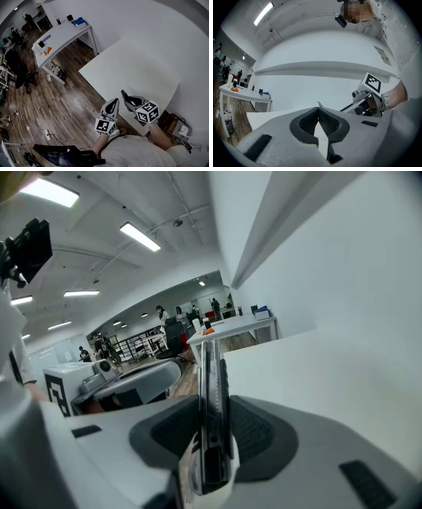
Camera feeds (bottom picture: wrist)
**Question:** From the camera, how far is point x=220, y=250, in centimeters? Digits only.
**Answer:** 285.5

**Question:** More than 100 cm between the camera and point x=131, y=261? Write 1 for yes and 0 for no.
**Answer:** 1

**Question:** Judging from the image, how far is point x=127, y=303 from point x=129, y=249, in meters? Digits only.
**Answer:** 2.121

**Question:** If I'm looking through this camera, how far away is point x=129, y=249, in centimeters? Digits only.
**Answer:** 244.5

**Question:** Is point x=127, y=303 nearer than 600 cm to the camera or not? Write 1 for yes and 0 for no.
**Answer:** 1

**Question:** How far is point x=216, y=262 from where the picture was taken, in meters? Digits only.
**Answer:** 3.295

